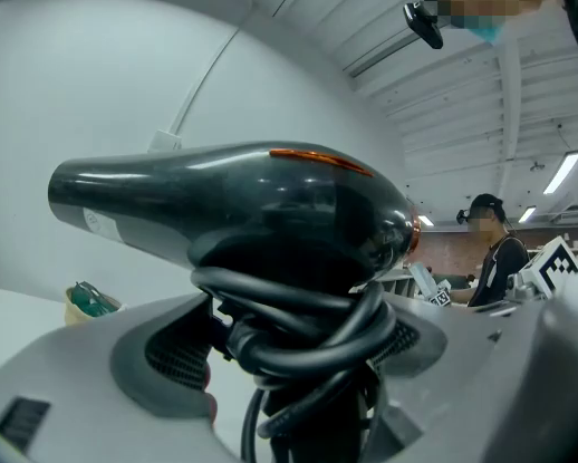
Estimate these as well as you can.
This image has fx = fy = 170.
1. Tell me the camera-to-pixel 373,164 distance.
116.2 cm.
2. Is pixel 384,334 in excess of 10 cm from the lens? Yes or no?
No.
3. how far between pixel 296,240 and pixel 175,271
57.8 cm.
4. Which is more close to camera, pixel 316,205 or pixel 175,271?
Pixel 316,205.
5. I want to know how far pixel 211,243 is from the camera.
7.9 cm.
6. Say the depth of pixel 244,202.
7.2 cm.
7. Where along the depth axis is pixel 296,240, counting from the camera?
7.9 cm.
